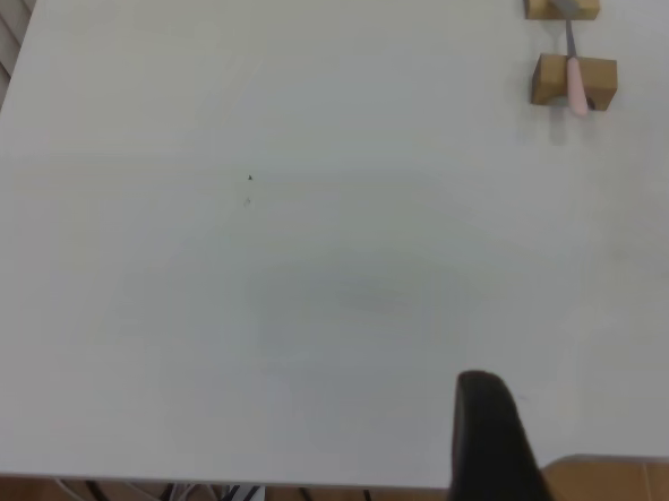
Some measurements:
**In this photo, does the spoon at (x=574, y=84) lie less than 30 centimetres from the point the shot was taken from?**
no

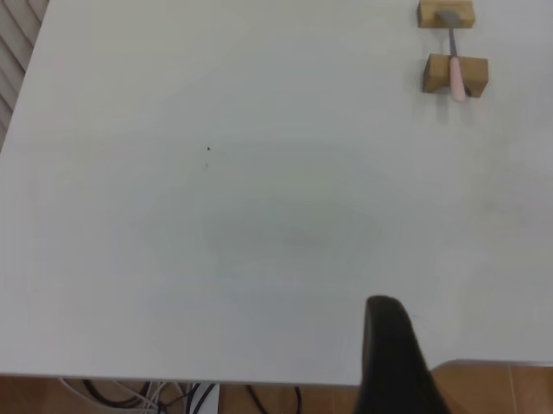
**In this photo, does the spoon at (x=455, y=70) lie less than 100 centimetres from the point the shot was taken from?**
yes

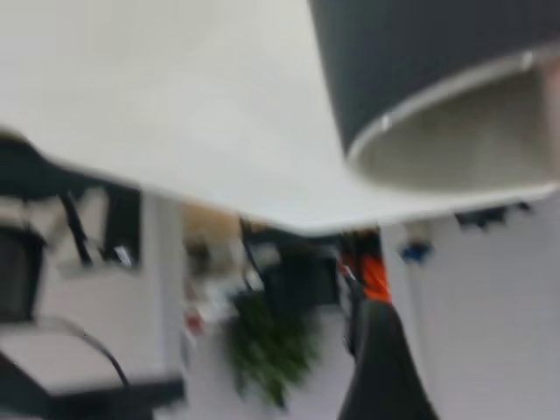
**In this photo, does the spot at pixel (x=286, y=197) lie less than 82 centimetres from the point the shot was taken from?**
yes

